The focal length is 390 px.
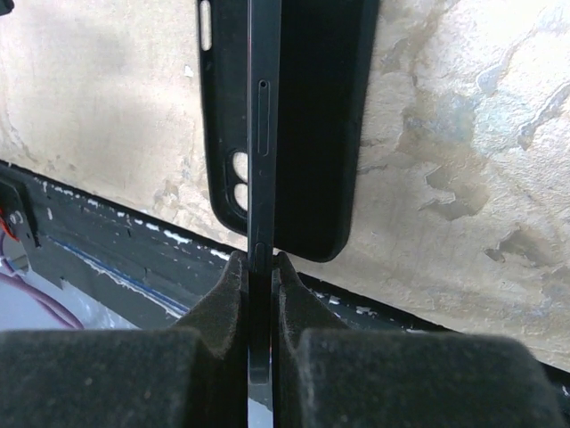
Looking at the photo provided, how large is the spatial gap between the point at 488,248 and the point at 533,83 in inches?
2.33

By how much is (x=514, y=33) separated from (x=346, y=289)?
124mm

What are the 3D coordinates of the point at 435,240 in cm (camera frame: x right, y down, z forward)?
(6.0, 1.1, 15.8)

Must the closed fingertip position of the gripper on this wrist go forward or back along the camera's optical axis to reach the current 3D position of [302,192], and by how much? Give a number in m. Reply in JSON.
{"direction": "forward", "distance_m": 0.028}

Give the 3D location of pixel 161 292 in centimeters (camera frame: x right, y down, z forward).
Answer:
(-9.4, 5.9, 28.9)

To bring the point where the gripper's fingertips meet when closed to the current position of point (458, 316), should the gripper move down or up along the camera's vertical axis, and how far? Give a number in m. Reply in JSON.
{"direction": "down", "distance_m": 0.026}

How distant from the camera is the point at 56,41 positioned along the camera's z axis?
24.4 cm

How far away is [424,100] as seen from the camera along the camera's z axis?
140 mm

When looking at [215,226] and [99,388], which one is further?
[215,226]

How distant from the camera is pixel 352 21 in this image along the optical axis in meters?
0.137

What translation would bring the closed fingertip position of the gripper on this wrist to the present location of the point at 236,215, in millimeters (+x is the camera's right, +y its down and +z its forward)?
(-17, -17, 60)

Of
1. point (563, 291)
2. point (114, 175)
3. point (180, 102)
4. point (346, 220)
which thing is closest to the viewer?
point (563, 291)

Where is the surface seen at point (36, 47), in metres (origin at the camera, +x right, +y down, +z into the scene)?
(-0.174, -0.116, 0.261)

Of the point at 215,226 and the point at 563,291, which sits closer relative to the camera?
the point at 563,291

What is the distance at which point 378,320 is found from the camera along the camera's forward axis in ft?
0.624

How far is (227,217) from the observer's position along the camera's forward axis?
21.1 centimetres

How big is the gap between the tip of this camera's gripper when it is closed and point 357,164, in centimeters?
5.6

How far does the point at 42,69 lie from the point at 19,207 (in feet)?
0.539

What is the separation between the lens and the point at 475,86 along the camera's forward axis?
129 mm

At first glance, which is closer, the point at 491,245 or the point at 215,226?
the point at 491,245

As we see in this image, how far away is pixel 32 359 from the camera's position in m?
0.032

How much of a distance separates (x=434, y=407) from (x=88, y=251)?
355 mm

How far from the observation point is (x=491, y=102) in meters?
0.129

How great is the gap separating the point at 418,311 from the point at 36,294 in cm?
45.2

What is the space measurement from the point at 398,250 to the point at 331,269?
0.038 meters

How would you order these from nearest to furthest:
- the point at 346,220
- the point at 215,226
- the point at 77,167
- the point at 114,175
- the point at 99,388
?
the point at 99,388 → the point at 346,220 → the point at 215,226 → the point at 114,175 → the point at 77,167

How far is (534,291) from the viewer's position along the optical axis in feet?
0.475
